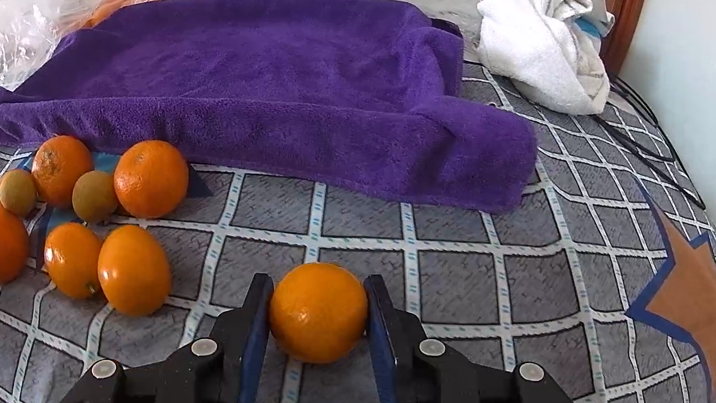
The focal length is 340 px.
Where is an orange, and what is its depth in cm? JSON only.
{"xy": [318, 308], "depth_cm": 9.4}
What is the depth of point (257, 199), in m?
0.165
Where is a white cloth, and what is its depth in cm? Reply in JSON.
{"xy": [543, 30], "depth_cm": 19.5}
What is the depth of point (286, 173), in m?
0.172
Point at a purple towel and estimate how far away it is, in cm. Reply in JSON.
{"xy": [336, 89], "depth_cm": 22.1}
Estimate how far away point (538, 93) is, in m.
0.220
